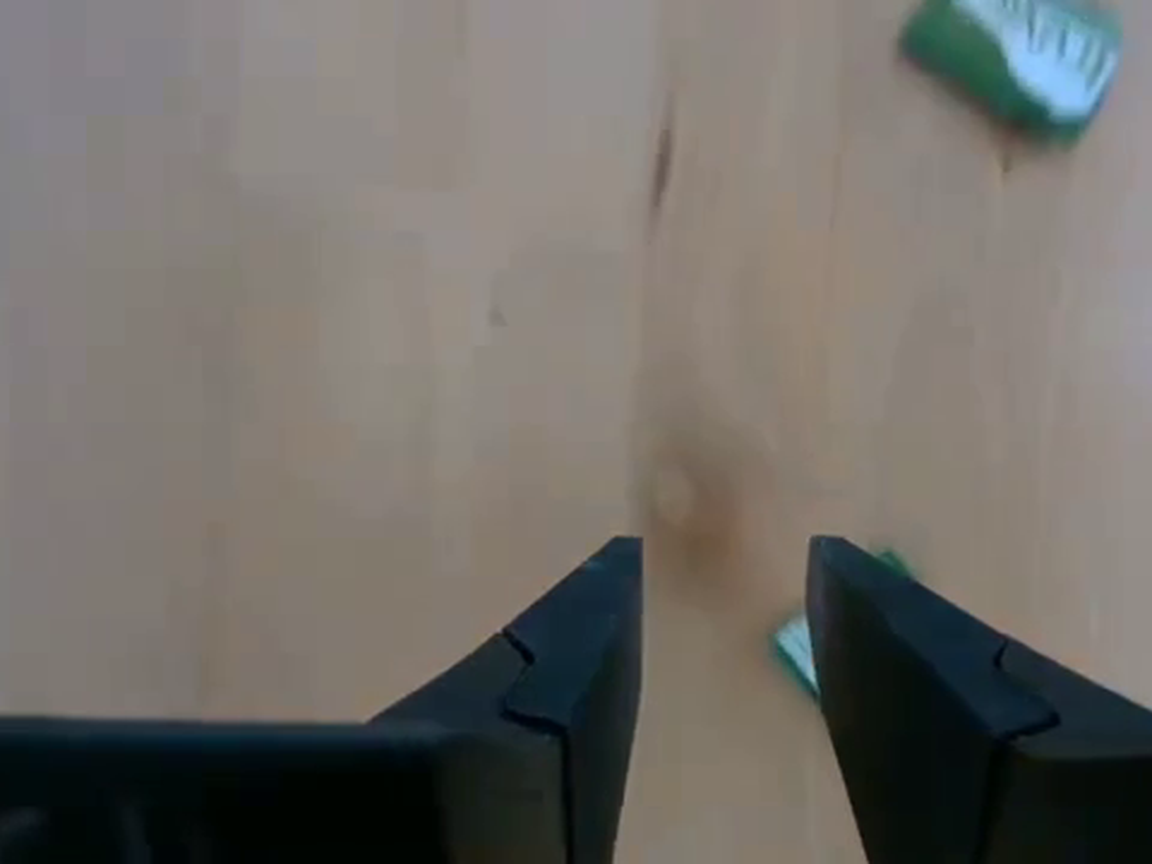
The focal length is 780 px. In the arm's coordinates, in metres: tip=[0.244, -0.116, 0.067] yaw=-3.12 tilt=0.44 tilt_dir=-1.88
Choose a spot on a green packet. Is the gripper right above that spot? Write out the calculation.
Green packet: pixel (1026, 51)
Where the gripper would land: (626, 541)
Error right in the image ≈ 0.102 m
Error up in the image ≈ 0.124 m
Image right, in the arm's axes = (cos(yaw), sin(yaw)) = (cos(-3.12), sin(-3.12)) = (-1.000, -0.022)
Image up, in the arm's axes = (-sin(yaw), cos(yaw)) = (0.022, -1.000)
Move = error right × image right + error up × image up = 0.102 × (-1.000, -0.022) + 0.124 × (0.022, -1.000) = (-0.099, -0.126) m
New position = tip + move = (0.244, -0.116) + (-0.099, -0.126) = (0.145, -0.242) m
Length of the move = √((-0.099)² + (-0.126)²) = 0.160 m
Lined up (within 0.02 m)? 0.160 ≥ 0.02, so no
